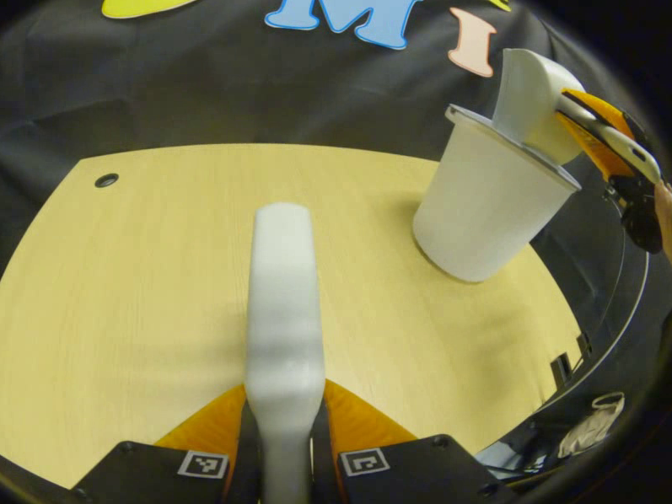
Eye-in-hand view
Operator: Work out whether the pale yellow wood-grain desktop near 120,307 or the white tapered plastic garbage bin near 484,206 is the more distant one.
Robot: white tapered plastic garbage bin
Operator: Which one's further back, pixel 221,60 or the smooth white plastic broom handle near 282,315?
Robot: pixel 221,60
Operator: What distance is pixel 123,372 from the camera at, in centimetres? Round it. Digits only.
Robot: 20
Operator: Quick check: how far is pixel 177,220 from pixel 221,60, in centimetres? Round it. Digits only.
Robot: 42
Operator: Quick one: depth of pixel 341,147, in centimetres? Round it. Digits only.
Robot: 73
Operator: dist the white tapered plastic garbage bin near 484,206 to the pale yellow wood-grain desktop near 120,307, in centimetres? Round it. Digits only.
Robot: 51
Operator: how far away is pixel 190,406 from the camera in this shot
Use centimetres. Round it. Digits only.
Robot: 21
